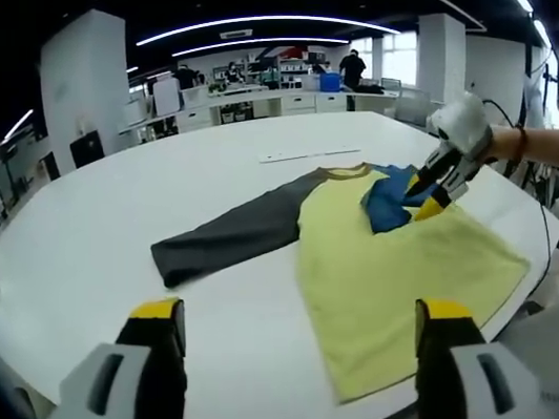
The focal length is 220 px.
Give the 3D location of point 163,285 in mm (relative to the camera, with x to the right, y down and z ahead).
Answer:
(-166, 106, 270)

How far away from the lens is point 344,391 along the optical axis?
14.6 centimetres

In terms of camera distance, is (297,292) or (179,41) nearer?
(297,292)

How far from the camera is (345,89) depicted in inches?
97.18

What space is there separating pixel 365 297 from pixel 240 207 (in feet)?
0.888

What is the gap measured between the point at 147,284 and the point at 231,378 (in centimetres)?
18.6

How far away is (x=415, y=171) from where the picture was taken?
467mm

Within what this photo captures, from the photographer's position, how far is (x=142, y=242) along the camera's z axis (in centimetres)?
34.9

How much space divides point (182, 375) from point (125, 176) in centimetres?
76.9

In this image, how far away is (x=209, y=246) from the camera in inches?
12.43

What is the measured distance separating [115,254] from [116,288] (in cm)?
8.8

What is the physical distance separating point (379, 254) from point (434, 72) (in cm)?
465.3

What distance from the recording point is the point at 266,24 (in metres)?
4.469

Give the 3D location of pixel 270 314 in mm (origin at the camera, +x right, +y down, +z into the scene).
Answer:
(-12, 118, 230)

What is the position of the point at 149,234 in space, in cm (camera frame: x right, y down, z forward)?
(-24.7, 4.7, 36.6)

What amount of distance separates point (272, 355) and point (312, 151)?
1.780ft

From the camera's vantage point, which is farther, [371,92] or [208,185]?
[371,92]

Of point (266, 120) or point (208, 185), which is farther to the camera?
point (266, 120)

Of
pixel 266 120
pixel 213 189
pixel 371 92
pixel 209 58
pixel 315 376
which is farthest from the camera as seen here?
pixel 209 58

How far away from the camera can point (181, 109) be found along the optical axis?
6.811 feet

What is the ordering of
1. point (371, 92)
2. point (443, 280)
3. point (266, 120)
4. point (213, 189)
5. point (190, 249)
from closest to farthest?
point (443, 280), point (190, 249), point (213, 189), point (266, 120), point (371, 92)

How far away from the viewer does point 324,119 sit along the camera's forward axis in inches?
38.69

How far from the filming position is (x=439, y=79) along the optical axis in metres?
2.785
